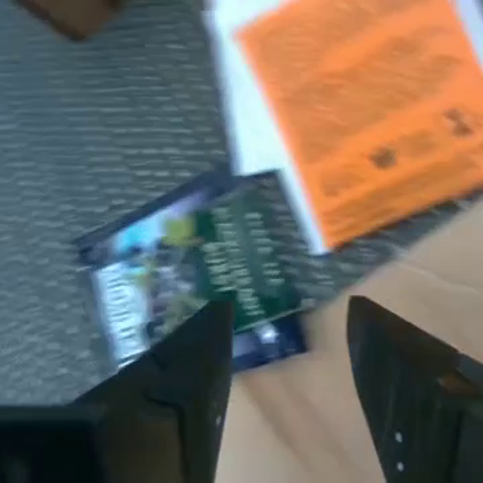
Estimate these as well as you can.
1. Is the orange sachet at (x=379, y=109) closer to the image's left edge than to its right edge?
no
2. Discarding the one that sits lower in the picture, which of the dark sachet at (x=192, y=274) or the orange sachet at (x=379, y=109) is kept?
the orange sachet
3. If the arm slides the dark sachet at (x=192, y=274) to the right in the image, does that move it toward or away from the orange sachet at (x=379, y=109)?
toward
